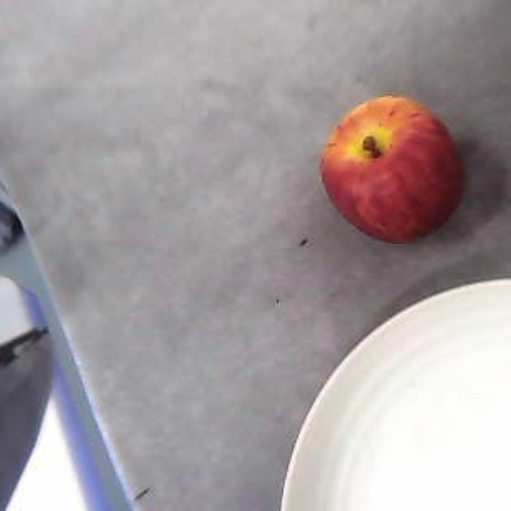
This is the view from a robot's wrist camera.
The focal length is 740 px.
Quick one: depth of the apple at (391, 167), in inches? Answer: 14.1 in
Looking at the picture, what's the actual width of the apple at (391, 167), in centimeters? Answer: 7.4 cm
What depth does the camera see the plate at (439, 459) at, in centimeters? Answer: 33.7 cm
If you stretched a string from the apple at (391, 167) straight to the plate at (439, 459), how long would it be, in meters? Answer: 0.137 m
